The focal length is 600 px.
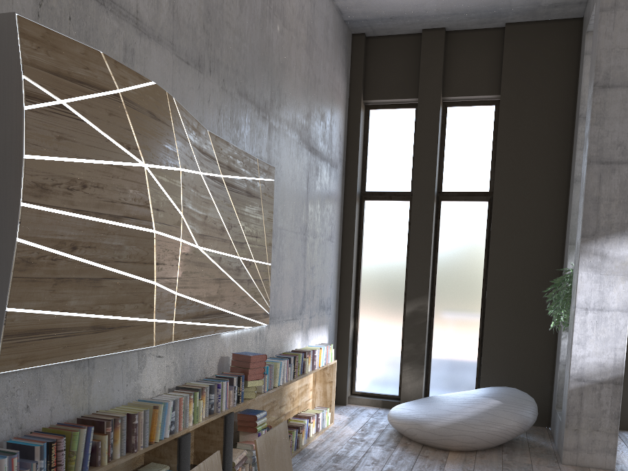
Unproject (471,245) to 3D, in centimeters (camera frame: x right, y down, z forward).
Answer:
(216, 14, 833)

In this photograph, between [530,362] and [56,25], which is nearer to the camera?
[56,25]

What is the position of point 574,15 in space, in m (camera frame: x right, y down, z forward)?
(3.18, -2.64, 7.84)

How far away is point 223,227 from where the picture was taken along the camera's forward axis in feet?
15.7

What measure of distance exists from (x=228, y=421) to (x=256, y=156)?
2401mm

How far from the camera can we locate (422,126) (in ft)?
27.4

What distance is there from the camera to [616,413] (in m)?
5.82

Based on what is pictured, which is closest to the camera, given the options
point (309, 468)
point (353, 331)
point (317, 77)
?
point (309, 468)

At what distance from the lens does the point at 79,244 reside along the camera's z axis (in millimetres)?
2924

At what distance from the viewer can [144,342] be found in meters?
3.65

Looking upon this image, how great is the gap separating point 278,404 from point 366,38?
17.2 feet

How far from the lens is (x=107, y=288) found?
3173mm

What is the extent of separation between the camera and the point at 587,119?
6.45 metres

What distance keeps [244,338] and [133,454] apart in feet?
7.31

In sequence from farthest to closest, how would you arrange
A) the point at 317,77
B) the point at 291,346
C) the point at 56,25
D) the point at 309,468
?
the point at 317,77 → the point at 291,346 → the point at 309,468 → the point at 56,25

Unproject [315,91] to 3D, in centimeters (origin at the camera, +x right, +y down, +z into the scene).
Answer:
(2, -162, 721)

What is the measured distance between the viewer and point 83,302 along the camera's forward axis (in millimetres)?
3033

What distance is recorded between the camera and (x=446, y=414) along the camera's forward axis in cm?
631

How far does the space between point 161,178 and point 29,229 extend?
3.10 ft

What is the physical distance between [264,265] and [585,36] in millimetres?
4735

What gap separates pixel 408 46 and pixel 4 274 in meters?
7.07

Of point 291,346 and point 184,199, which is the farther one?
point 291,346

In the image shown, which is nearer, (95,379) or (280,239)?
(95,379)
